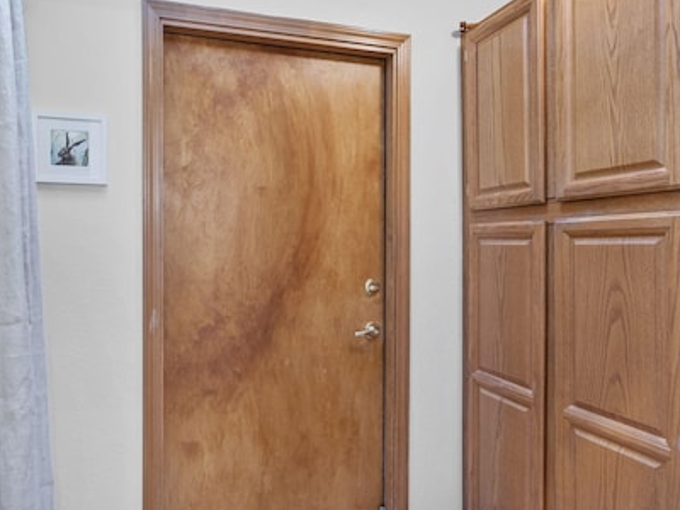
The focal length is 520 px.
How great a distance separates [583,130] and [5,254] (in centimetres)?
165

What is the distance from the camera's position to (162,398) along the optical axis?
5.96 feet

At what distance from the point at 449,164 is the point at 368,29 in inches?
25.2

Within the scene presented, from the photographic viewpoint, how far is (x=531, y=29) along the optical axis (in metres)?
1.80

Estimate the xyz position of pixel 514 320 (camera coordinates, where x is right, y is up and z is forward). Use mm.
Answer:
(617, -233, 1921)

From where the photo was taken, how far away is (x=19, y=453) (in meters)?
1.22

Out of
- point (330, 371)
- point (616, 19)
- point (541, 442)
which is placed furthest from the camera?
point (330, 371)

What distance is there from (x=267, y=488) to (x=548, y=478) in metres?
1.02

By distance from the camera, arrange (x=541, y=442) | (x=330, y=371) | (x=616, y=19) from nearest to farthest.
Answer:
(x=616, y=19), (x=541, y=442), (x=330, y=371)

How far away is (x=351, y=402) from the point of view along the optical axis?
216 centimetres

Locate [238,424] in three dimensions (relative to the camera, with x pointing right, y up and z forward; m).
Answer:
(-0.39, -0.65, 2.00)

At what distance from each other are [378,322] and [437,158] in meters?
0.73

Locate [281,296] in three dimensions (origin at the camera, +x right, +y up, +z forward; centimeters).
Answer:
(-24, -16, 205)

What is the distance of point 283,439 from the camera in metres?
2.06

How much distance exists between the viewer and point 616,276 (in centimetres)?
154

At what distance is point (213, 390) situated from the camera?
6.43ft

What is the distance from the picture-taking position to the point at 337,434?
84.2 inches

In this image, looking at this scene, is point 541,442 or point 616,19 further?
point 541,442

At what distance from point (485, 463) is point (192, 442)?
3.72 ft

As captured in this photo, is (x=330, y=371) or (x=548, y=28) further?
(x=330, y=371)

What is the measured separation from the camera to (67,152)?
167 cm

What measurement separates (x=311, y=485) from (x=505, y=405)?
32.4 inches
